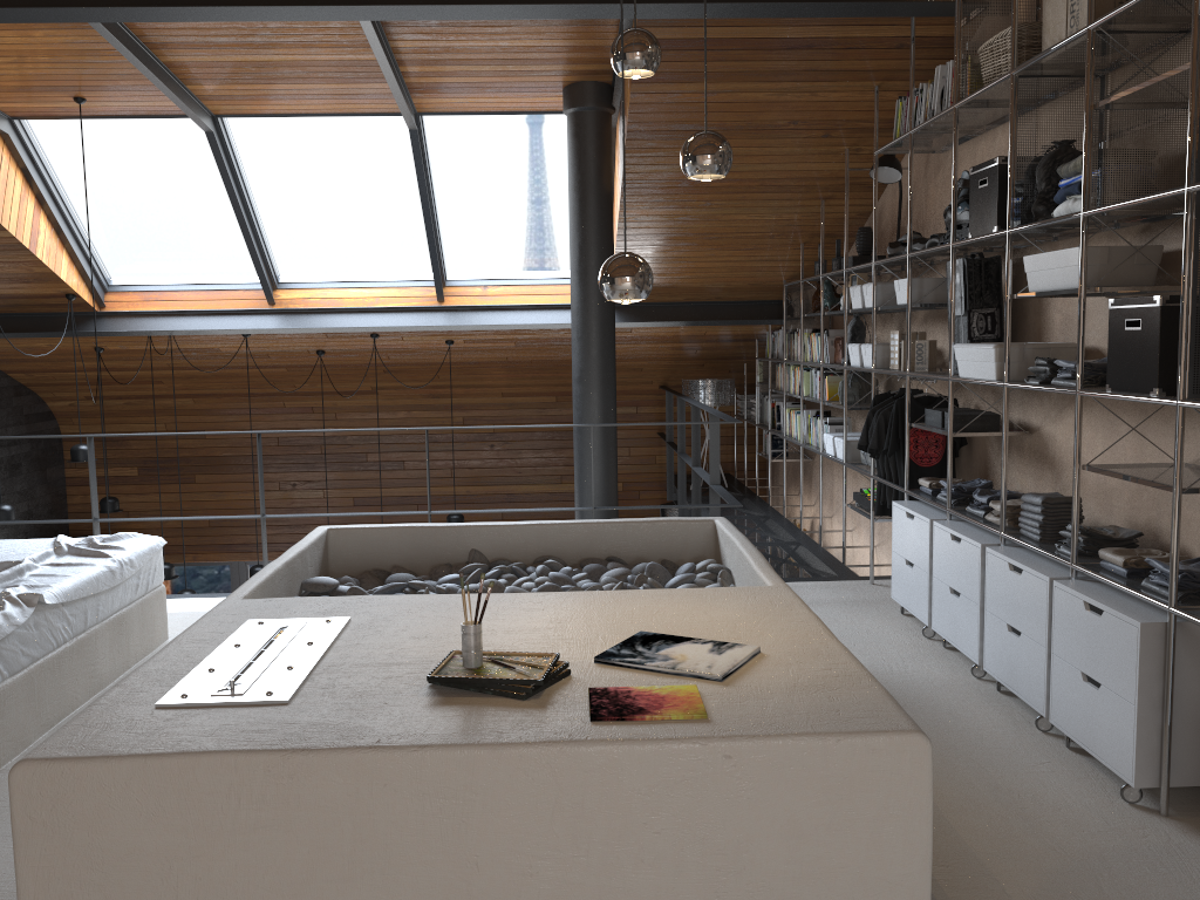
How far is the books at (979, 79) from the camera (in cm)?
443.0
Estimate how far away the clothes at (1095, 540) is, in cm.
364.5
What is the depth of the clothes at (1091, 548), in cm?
364.4
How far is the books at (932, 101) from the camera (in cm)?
491.9
